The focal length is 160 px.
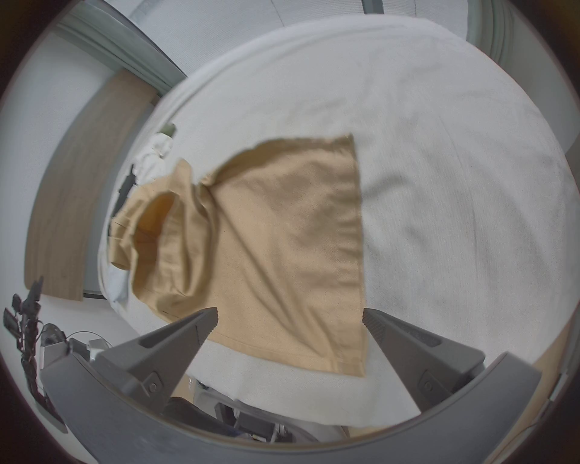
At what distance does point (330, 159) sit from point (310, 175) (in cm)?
2.9

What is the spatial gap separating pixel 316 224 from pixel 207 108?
0.46 meters

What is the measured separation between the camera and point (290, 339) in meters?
0.14

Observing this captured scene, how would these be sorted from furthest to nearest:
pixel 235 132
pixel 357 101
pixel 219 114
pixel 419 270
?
pixel 219 114 > pixel 235 132 > pixel 357 101 > pixel 419 270

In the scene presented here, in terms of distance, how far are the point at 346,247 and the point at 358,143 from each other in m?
0.12

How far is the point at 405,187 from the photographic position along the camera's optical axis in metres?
0.13

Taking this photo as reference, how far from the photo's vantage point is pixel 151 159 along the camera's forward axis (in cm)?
32.5

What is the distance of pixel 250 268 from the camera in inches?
6.57

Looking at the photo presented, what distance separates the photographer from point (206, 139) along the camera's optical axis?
0.28m

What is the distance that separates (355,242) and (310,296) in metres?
0.07

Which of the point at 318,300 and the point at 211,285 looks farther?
the point at 211,285

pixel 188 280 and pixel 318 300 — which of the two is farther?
pixel 188 280

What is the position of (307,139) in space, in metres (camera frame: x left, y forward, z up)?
(-0.024, 0.182, 0.120)

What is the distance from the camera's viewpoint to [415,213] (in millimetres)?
124

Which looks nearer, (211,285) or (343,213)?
(343,213)

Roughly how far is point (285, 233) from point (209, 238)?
108mm

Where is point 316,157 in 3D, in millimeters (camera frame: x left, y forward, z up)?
(-31, 168, 86)

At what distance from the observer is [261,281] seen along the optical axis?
15.8cm

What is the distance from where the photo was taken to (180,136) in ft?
1.15

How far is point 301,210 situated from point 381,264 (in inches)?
3.70

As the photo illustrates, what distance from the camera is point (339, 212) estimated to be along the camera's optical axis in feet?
0.49

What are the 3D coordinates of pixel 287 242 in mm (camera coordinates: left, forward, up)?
(2, 159, -10)

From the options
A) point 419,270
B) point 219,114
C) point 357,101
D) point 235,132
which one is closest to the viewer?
point 419,270
